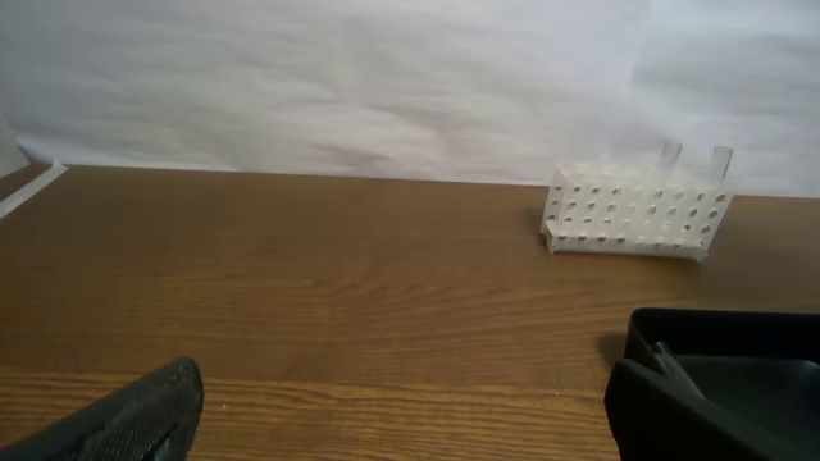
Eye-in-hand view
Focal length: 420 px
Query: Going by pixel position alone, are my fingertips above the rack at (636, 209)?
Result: no
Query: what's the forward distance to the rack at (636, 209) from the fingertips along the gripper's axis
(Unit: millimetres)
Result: 349 mm
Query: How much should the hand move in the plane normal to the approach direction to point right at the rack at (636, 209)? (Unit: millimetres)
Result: right: 245 mm, down: 103 mm
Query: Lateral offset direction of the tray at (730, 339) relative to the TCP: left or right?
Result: right
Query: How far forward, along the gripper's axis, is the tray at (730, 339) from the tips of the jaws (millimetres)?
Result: 195 mm
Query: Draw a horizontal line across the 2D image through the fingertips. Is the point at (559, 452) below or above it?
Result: below
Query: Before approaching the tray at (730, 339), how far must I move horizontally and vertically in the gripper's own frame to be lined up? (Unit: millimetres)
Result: right: 260 mm, down: 151 mm
